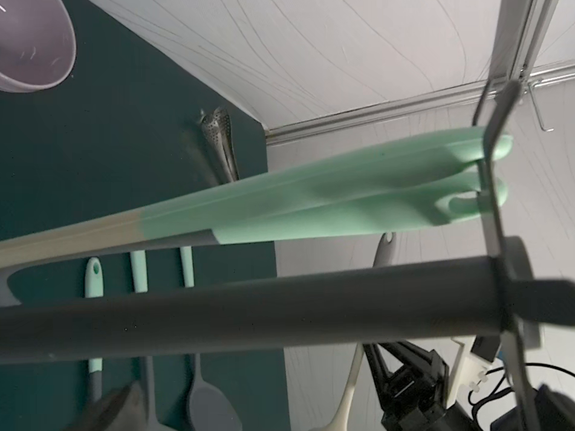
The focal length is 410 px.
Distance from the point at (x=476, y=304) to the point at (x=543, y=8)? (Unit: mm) 596
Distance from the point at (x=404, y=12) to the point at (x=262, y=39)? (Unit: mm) 228
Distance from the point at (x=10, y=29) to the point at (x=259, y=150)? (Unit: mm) 572
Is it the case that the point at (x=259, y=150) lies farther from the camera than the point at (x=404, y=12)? Yes
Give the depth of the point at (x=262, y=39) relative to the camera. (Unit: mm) 646
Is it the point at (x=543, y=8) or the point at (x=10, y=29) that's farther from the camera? point at (x=543, y=8)
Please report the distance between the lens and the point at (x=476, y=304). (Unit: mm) 85
